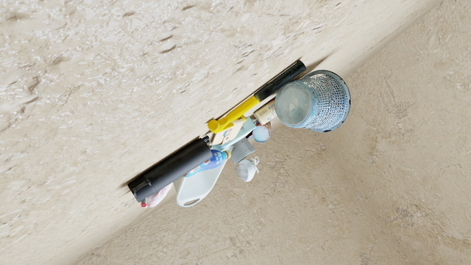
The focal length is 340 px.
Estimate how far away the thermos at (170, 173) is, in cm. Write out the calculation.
Edge pixels: (131, 191), (208, 141)
Actual span across the line of sight ≈ 25.8 cm
Apparent span = √((208 − 131)² + (191 − 141)²) = 92 px
Distance from the camera = focal length × actual span ÷ apparent span = 340 × 25.8 ÷ 92 = 95.3 cm
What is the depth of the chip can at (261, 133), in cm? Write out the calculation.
Edge pixels: (270, 121), (255, 141)
Actual span across the line of sight ≈ 9.9 cm
Apparent span = √((270 − 255)² + (141 − 121)²) = 25 px
Distance from the camera = focal length × actual span ÷ apparent span = 340 × 9.9 ÷ 25 = 134.6 cm
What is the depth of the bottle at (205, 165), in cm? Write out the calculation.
Edge pixels: (184, 176), (230, 151)
Actual span across the line of sight ≈ 17.1 cm
Apparent span = √((230 − 184)² + (176 − 151)²) = 52 px
Distance from the camera = focal length × actual span ÷ apparent span = 340 × 17.1 ÷ 52 = 111.8 cm
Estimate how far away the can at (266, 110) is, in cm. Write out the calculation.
Edge pixels: (253, 115), (274, 100)
Actual span across the line of sight ≈ 9.6 cm
Apparent span = √((274 − 253)² + (115 − 100)²) = 26 px
Distance from the camera = focal length × actual span ÷ apparent span = 340 × 9.6 ÷ 26 = 125.5 cm
